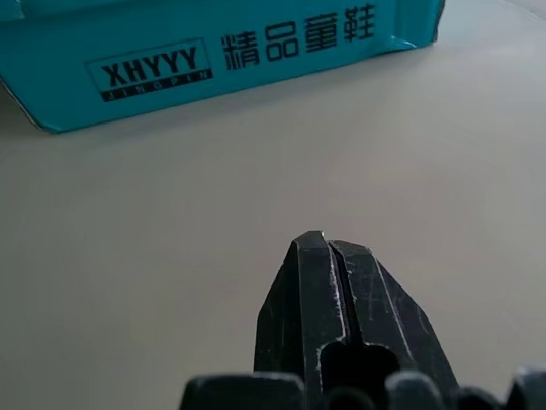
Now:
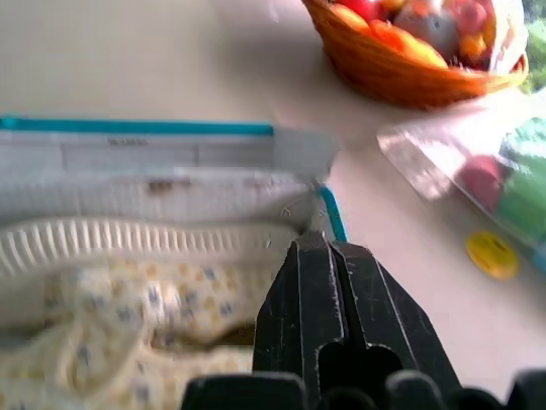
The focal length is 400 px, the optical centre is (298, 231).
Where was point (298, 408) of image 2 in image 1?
on the gripper
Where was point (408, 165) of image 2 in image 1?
out of view
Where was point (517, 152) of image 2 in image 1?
out of view
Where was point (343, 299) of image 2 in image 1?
on the gripper
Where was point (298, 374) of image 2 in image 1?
on the gripper
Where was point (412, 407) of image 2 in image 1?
on the gripper
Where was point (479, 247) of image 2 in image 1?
out of view
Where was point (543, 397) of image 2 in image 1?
on the gripper
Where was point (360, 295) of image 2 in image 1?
on the gripper
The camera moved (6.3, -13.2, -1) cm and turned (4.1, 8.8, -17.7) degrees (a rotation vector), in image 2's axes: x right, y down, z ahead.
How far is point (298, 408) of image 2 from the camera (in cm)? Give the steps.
In image 1: it moves with the camera, so can't triangulate
Depth by eye ≈ 5.3 cm
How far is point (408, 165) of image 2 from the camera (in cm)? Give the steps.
In image 1: out of view, so can't triangulate
Depth by eye ≈ 33.7 cm
